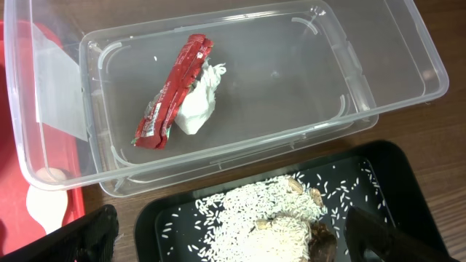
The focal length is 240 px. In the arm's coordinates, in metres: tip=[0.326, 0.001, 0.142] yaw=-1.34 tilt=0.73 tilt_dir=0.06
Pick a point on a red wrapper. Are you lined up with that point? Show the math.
Red wrapper: at (151, 137)
Spot straight below the gripper: (209, 207)
Offset right in the image: about -0.055 m
Offset up in the image: about 0.059 m
Image right, in the arm's axes = (cos(yaw), sin(yaw)) = (cos(-1.34), sin(-1.34)) = (0.229, -0.973)
Image up, in the arm's axes = (-sin(yaw), cos(yaw)) = (0.973, 0.229)
Move = offset right * image right + offset up * image up = -0.055 * (0.229, -0.973) + 0.059 * (0.973, 0.229) = (0.045, 0.067) m
Goal = tip + move = (0.326, 0.001) + (0.045, 0.067) = (0.371, 0.068) m
Length of the move = sqrt(0.045^2 + 0.067^2) = 0.081 m
Lined up (within 0.02 m)? 0.081 >= 0.02, so no
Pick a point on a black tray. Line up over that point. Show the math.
Black tray: at (376, 161)
Spot straight below the gripper: (209, 207)
Offset right in the image: about 0.183 m
Offset up in the image: about 0.050 m
Image right, in the arm's axes = (cos(yaw), sin(yaw)) = (cos(-1.34), sin(-1.34)) = (0.229, -0.973)
Image up, in the arm's axes = (-sin(yaw), cos(yaw)) = (0.973, 0.229)
Move = offset right * image right + offset up * image up = 0.183 * (0.229, -0.973) + 0.050 * (0.973, 0.229) = (0.091, -0.167) m
Goal = tip + move = (0.326, 0.001) + (0.091, -0.167) = (0.417, -0.166) m
Length of the move = sqrt(0.091^2 + (-0.167)^2) = 0.190 m
Lined up before the move (within 0.02 m)? 0.190 >= 0.02, so no
